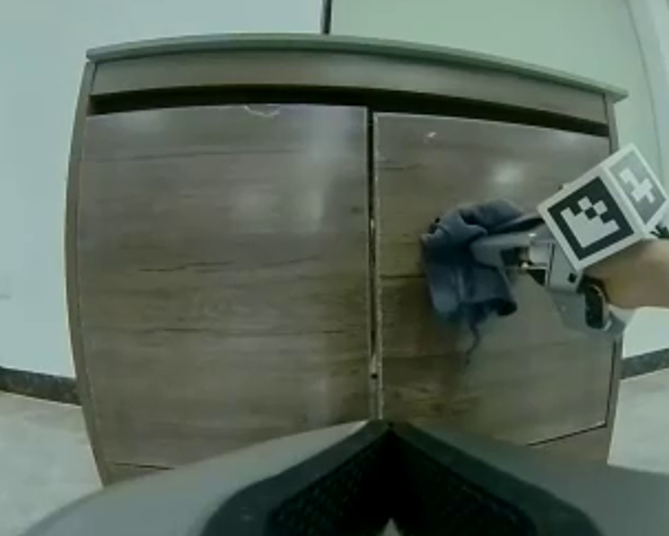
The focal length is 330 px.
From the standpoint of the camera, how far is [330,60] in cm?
36.8

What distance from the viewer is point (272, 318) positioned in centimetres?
37.9

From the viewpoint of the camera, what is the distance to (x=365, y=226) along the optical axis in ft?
1.247

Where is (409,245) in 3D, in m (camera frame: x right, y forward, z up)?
(0.088, 0.381, 0.026)

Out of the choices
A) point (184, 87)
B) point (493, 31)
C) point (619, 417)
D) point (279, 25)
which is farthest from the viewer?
point (493, 31)

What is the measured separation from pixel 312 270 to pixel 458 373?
22.1 centimetres

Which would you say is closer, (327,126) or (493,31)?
(327,126)

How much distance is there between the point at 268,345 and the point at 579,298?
1.084ft

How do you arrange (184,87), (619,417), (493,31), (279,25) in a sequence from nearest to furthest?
(184,87) < (619,417) < (279,25) < (493,31)

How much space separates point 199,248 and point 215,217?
39mm

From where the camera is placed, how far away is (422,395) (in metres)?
0.385

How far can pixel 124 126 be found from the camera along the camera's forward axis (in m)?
0.362

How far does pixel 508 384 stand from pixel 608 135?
0.405m

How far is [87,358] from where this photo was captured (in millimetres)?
368

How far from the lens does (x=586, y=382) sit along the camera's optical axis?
387 millimetres

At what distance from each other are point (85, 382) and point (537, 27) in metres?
1.787

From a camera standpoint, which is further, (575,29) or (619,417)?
(575,29)

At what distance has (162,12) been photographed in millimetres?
873

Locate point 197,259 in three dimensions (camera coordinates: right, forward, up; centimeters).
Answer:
(-15.7, 37.3, 1.0)

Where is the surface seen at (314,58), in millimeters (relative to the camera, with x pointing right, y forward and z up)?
(-30, 368, 256)

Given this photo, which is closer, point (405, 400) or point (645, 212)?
point (645, 212)

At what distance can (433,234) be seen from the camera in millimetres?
345

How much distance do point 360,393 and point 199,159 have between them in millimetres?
334
